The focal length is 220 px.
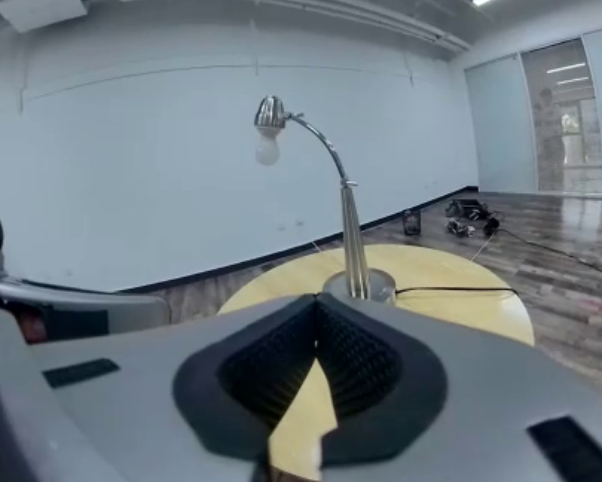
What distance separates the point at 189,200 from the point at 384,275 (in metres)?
2.20

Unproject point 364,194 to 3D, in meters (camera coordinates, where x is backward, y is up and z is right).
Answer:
(-2.888, 0.612, 0.864)

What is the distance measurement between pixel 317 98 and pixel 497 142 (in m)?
3.42

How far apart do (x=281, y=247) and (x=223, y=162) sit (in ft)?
3.79

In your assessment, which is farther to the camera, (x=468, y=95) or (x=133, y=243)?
(x=468, y=95)

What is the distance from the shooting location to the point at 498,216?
7.580 ft

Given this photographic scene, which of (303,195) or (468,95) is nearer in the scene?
(303,195)

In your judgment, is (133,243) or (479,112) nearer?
(133,243)

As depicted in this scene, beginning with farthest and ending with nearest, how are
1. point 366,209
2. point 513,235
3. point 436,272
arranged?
point 366,209 → point 513,235 → point 436,272

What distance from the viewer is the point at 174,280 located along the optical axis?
2296 mm

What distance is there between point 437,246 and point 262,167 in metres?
2.04

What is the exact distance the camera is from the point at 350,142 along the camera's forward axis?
8.610 ft

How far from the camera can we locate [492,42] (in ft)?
6.78

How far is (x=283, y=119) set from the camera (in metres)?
0.37

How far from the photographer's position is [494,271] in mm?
1445

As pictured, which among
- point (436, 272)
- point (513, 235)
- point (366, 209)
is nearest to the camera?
point (436, 272)

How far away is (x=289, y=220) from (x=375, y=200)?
1.27m

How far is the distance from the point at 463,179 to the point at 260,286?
4.63 metres

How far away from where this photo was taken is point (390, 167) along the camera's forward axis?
2936 mm

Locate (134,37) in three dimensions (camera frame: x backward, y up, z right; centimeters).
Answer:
(-144.8, 201.1, -187.0)

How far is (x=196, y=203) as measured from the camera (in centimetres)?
219.7

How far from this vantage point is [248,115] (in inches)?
84.01

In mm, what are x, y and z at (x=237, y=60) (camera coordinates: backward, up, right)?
(-1906, 1941, -754)
